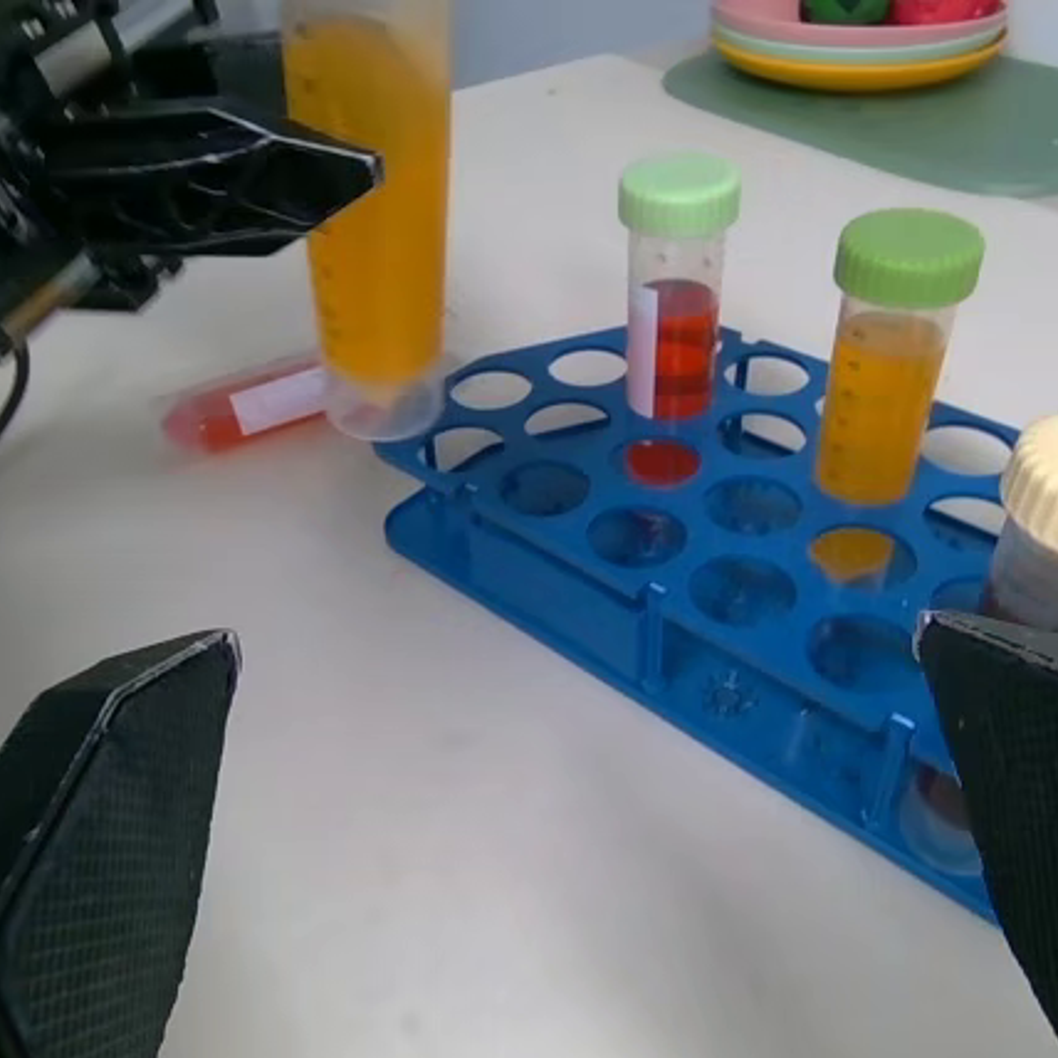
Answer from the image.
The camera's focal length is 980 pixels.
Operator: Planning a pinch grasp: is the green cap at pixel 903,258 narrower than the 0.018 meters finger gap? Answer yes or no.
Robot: no
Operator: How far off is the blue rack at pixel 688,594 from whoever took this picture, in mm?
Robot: 255 millimeters
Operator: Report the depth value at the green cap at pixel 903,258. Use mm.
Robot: 231 millimeters
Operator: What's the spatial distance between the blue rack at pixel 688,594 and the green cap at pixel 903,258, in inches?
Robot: 3.8 inches
